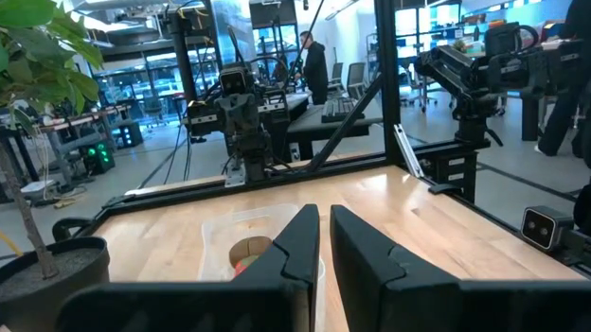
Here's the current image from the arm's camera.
Find the distance between the spot at [572, 304] and the camera. Measure in centimetres. Answer in JSON.
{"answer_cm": 4}
Along the viewing direction, how far away is the spot at [152, 260], in centimetres? Answer in JSON.
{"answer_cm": 51}
Length of the straight line joining the spot at [188, 59] and the spot at [201, 194], in centimetres? Answer in JSON.
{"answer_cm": 66}
In this photo, does the spot at [188, 59] lie less than 50 centimeters from the point the shot was taken from? Answer in JSON.
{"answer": false}
Please report the distance between the lens and the spot at [459, 133]. Measure in centimetres. Answer in JSON.
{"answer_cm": 87}
